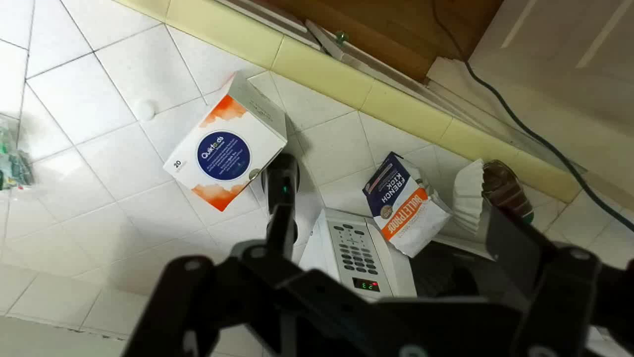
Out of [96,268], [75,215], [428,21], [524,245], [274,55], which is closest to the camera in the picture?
[524,245]

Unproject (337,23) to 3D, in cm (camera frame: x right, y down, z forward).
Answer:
(7.0, -61.7, 143.6)

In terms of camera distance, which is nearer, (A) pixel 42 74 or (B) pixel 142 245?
(A) pixel 42 74

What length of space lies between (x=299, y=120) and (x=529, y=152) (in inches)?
17.36

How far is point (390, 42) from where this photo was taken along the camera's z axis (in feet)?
4.907

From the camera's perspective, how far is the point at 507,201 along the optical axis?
1.953 feet

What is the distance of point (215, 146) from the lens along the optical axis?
0.433m

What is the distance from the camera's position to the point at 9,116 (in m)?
0.498

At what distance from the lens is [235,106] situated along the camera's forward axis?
0.417 m

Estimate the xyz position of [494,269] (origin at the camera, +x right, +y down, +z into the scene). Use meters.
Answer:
(0.329, 0.169, 0.686)

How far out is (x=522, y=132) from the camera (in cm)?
87.3

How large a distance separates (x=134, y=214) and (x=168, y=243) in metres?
0.075

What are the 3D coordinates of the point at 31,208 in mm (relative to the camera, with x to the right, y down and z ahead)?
(-454, 46, 574)

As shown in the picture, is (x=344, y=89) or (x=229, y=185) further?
(x=344, y=89)

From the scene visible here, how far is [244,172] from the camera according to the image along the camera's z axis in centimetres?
45.4

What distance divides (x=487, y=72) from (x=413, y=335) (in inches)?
47.93

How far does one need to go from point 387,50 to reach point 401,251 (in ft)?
3.840

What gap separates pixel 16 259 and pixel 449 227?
0.751m

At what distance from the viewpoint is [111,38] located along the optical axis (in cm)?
47.1

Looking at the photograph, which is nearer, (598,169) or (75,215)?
(75,215)

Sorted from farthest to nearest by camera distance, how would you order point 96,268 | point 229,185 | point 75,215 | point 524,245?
point 96,268
point 75,215
point 229,185
point 524,245

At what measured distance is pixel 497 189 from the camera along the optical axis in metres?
0.595

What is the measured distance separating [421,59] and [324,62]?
114.8cm
